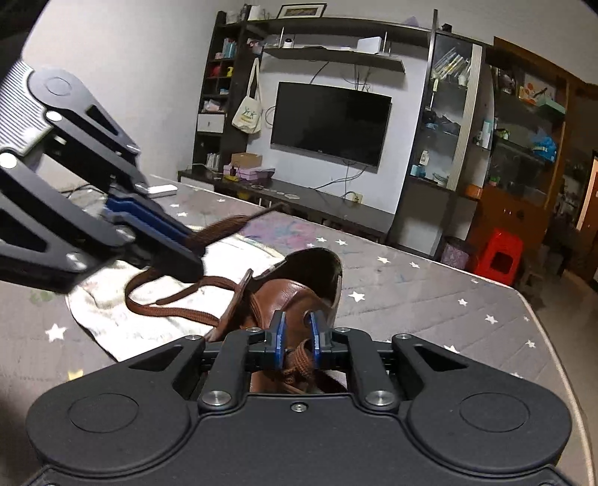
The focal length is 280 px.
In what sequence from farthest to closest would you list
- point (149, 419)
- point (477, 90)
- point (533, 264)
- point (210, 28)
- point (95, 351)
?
point (210, 28) > point (533, 264) > point (477, 90) > point (95, 351) > point (149, 419)

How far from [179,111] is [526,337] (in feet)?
8.944

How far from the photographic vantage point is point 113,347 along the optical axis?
206mm

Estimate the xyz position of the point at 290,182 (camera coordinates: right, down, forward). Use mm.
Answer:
(-78, -617, 2596)

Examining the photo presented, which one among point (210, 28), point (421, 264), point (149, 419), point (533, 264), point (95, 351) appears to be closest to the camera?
point (149, 419)

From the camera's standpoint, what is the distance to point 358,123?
213.7 cm

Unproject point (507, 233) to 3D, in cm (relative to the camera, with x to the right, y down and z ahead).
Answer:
(157.0, -11.1, 167.2)

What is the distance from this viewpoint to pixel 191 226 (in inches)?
19.22

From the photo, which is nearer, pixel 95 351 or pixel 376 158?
pixel 95 351

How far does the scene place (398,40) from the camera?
166.3 centimetres

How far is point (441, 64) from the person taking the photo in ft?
4.783

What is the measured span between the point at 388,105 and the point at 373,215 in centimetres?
92.0

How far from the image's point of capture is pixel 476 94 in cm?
138.2

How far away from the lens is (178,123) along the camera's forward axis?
86.78 inches

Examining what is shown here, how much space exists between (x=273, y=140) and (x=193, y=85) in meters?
0.963

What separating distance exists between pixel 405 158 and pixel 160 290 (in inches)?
86.47

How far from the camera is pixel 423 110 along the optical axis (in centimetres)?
161.1

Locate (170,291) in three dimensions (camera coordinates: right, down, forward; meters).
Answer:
(-0.154, 0.051, 0.309)

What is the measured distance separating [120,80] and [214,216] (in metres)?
1.903

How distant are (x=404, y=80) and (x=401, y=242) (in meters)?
1.371

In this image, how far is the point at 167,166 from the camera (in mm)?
2294

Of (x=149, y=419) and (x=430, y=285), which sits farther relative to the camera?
(x=430, y=285)

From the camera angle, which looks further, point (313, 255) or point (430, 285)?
point (430, 285)
